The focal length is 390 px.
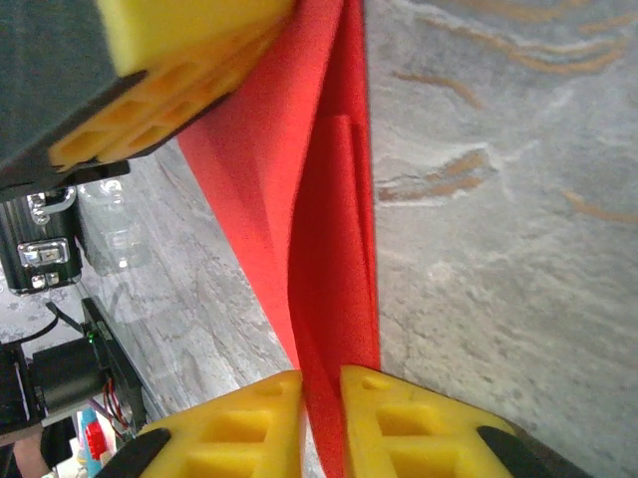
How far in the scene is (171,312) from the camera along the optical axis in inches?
8.26

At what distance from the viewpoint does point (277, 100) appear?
9.1 centimetres

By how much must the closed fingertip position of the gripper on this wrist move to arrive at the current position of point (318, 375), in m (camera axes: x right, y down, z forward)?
(-0.002, 0.000, 0.006)

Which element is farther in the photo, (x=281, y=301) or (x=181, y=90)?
(x=281, y=301)

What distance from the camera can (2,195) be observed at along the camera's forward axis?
0.080m

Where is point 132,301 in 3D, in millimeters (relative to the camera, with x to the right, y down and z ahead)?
(-138, 45, 283)

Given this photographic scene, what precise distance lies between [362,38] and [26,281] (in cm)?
44.3

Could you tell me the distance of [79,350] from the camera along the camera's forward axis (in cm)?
38.7

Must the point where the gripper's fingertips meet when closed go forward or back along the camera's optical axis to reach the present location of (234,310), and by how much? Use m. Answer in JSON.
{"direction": "forward", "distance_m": 0.052}

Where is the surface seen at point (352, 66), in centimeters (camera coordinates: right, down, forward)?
(0.6, -3.3, 7.5)

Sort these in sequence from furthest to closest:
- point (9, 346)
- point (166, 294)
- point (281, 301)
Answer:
point (9, 346) → point (166, 294) → point (281, 301)

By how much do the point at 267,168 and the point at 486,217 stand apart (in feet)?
0.188

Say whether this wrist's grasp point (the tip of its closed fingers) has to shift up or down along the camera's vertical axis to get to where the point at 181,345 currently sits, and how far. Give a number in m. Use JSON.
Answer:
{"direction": "down", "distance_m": 0.022}

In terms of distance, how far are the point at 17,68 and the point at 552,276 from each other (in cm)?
9.0

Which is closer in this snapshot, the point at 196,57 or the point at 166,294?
the point at 196,57

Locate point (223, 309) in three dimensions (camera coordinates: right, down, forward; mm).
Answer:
(-38, 27, 153)

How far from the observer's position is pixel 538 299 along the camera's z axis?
0.191 ft

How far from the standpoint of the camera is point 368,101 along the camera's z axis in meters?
0.075

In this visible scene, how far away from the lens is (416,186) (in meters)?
0.071

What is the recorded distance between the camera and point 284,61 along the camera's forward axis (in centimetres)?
8.6

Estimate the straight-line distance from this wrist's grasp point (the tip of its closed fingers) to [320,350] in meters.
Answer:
0.009

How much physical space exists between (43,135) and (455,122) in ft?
0.228

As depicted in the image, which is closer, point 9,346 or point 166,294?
point 166,294

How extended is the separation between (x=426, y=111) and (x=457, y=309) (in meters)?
0.035

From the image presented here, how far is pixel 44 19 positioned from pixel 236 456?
0.074m

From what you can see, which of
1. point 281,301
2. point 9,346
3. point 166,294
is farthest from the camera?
point 9,346

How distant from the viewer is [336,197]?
84 millimetres
